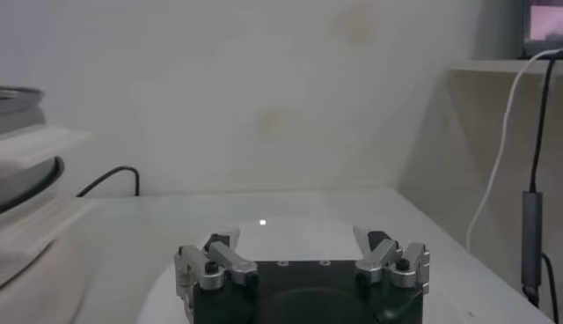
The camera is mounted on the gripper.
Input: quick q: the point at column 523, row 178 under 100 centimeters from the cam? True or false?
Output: True.
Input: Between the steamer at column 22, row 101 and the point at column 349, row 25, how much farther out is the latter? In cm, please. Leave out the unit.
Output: 29
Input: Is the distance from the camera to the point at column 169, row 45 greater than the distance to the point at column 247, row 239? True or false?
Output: True.
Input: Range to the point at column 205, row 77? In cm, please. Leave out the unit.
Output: 52
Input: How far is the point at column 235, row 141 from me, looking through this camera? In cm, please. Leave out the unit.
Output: 56
